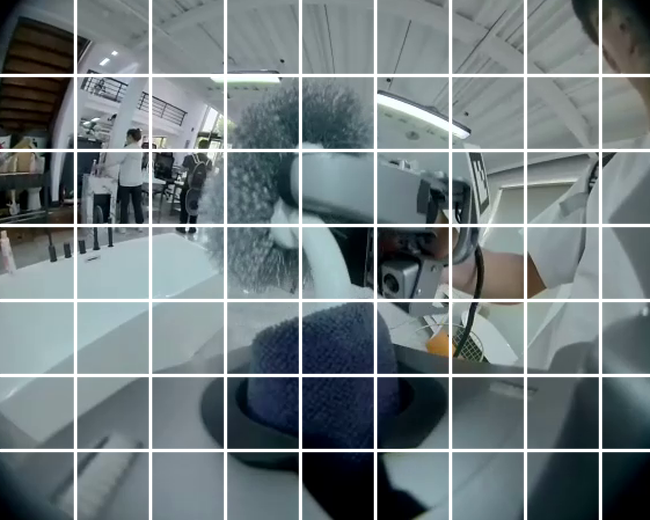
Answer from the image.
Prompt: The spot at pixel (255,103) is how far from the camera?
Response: Maybe 7.3 cm.

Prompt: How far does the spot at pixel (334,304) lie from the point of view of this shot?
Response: 6.5 cm or so.

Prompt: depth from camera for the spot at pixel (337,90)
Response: Approximately 7.5 cm.

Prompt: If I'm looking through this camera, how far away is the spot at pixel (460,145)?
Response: Somewhere near 9.2 cm.

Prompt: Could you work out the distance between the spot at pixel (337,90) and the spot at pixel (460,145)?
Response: It's about 9.4 cm.

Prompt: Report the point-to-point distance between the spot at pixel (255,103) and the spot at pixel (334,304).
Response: approx 11.4 cm

